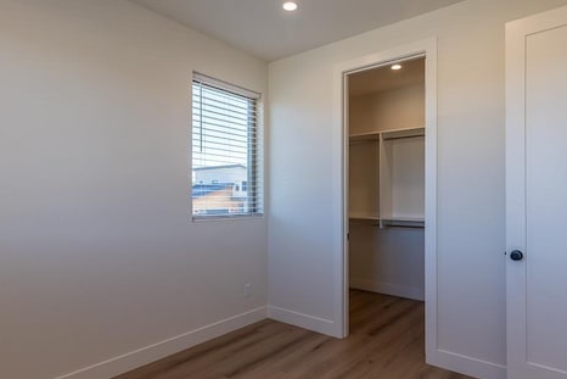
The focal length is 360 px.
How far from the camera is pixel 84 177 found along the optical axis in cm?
253

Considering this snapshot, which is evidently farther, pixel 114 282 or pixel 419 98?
pixel 419 98

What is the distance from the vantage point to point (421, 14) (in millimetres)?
2793

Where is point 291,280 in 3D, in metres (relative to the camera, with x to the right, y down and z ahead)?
(0.09, 0.94, 3.69)

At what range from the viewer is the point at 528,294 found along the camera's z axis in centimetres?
216

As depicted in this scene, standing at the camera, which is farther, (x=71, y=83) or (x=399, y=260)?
(x=399, y=260)

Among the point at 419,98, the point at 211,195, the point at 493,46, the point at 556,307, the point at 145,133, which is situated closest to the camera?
the point at 556,307

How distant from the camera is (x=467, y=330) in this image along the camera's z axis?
256cm

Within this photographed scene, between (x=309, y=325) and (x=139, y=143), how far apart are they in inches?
90.0

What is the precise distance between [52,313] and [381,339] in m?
2.58

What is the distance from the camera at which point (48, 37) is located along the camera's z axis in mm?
2375

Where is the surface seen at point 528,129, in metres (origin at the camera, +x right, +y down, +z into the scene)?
(1.54, -0.37, 2.17)

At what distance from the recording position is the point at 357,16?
287 centimetres

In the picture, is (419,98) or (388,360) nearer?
(388,360)

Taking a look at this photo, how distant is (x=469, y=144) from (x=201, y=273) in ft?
8.05

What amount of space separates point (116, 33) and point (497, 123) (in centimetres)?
281

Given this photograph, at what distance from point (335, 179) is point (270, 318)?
167 cm

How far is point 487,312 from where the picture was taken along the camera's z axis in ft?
8.09

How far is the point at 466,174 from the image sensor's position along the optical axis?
2.57m

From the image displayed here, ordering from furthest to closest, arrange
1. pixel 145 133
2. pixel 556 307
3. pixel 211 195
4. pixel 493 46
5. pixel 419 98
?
pixel 419 98, pixel 211 195, pixel 145 133, pixel 493 46, pixel 556 307

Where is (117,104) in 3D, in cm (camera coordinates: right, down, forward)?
(-122, -63, 272)

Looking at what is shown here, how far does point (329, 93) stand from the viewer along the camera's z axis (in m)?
3.39

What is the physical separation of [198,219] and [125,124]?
100cm
